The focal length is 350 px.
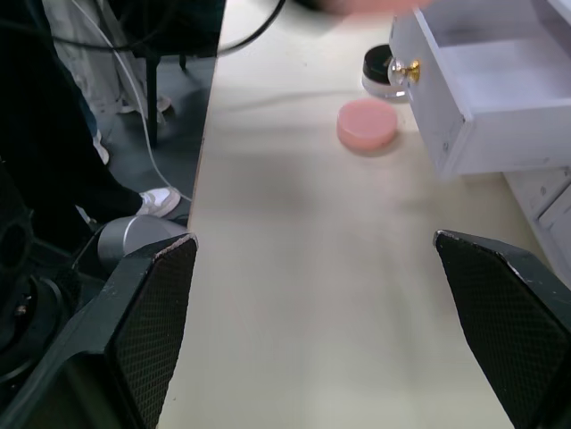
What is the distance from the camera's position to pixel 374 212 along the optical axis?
270mm

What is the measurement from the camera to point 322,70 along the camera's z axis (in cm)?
37.7

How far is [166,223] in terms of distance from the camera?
1.481 ft

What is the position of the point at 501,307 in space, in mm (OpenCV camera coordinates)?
(45, 20, 73)

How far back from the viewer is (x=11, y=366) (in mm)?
254

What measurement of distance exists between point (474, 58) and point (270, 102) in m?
0.185

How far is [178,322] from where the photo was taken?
0.083 meters

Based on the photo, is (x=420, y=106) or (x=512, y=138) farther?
(x=420, y=106)

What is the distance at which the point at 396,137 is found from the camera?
0.314m

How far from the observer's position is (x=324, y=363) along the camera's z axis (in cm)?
21.2

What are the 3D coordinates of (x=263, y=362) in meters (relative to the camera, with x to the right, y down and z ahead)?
(-0.016, 0.092, 0.215)

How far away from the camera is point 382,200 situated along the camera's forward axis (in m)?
0.276

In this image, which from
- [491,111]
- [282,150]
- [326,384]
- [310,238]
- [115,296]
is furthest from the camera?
[282,150]

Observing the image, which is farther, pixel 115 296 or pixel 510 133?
pixel 510 133

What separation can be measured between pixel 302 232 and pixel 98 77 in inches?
45.74

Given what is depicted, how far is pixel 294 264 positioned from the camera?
0.823 feet

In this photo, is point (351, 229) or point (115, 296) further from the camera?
point (351, 229)

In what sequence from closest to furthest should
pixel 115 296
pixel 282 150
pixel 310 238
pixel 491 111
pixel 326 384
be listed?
1. pixel 115 296
2. pixel 491 111
3. pixel 326 384
4. pixel 310 238
5. pixel 282 150

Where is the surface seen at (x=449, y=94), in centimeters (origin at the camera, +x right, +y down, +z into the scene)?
(8.0, -5.9, 17.4)

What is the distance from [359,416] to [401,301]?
74 millimetres

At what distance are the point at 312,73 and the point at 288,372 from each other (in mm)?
295

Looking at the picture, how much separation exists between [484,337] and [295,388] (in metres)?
0.152

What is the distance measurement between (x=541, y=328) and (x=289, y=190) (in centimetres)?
23.4
